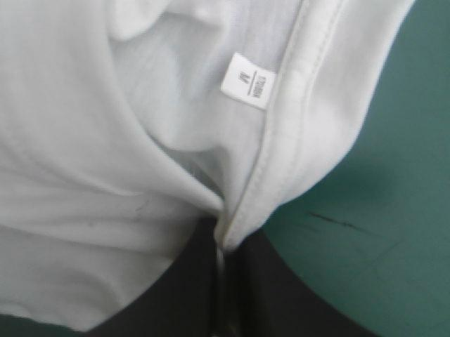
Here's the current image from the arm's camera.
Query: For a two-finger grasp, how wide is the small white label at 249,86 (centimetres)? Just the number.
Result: 1.3
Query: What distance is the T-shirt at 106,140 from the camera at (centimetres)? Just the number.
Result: 9.0
